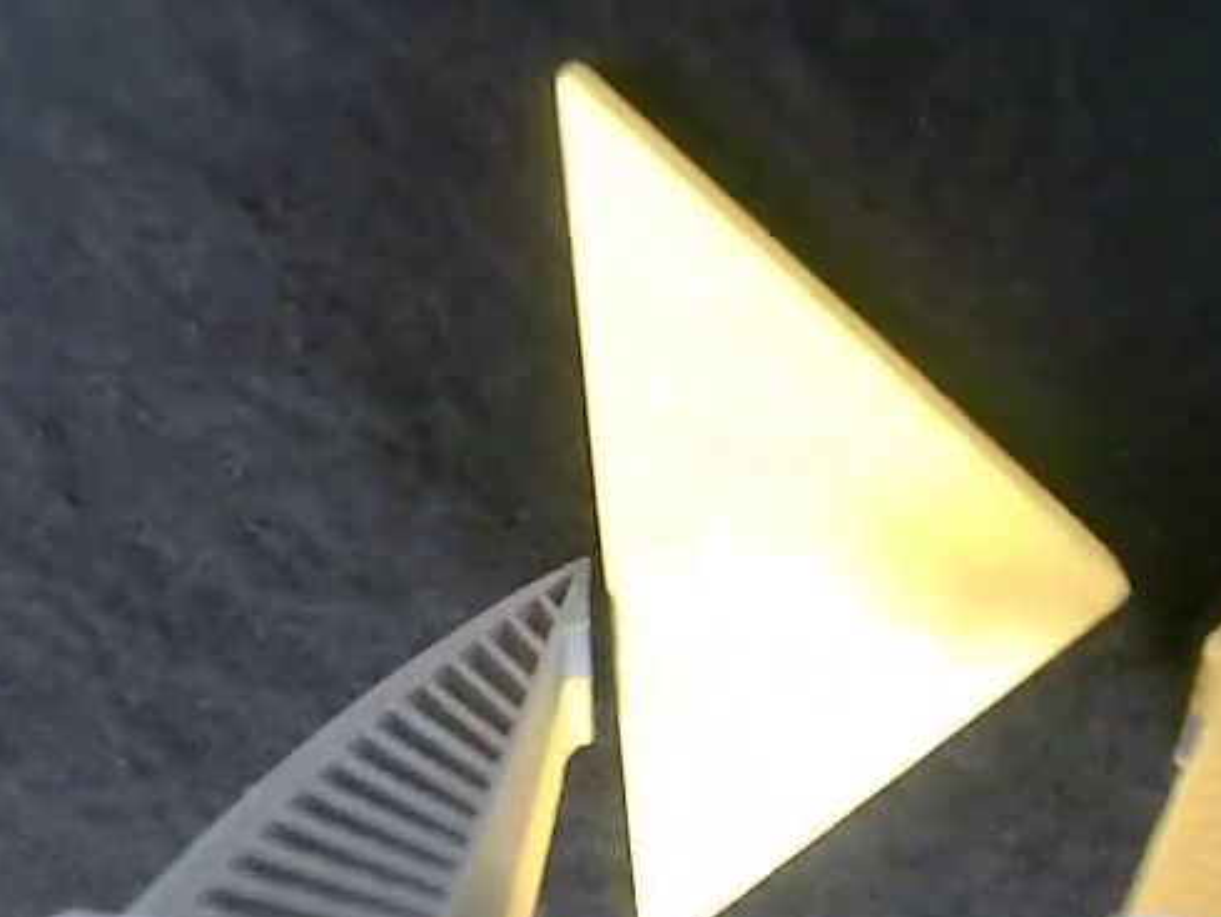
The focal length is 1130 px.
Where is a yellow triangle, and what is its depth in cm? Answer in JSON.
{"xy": [836, 566], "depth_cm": 10.8}
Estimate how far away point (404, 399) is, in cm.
10.7
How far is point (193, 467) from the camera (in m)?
0.112
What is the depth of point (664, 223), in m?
0.098
